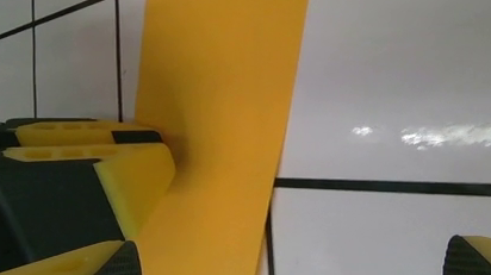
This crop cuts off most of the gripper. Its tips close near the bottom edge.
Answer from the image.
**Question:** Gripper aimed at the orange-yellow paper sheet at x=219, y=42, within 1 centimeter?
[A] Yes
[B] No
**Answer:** B

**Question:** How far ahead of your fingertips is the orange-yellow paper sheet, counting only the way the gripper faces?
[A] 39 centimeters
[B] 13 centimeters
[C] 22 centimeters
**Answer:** B

